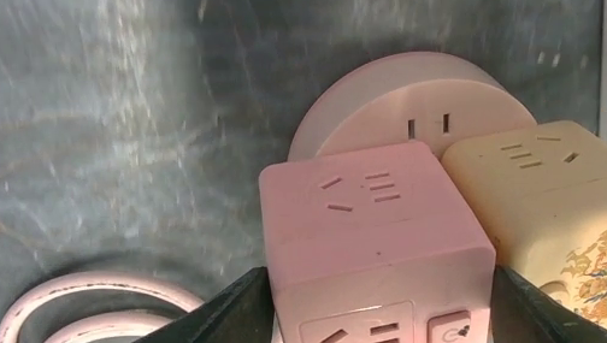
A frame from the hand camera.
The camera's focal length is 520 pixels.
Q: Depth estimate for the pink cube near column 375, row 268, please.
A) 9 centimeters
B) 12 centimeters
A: B)
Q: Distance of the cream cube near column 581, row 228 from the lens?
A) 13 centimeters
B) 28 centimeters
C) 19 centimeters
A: A)
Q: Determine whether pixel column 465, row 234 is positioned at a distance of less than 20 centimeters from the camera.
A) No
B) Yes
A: B)
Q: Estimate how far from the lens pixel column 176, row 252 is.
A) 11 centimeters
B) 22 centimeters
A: B)
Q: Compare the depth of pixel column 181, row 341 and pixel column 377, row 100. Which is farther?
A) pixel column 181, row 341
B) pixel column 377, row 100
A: B)
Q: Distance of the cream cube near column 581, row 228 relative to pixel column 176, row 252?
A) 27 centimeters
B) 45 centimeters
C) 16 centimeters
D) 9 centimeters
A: C)
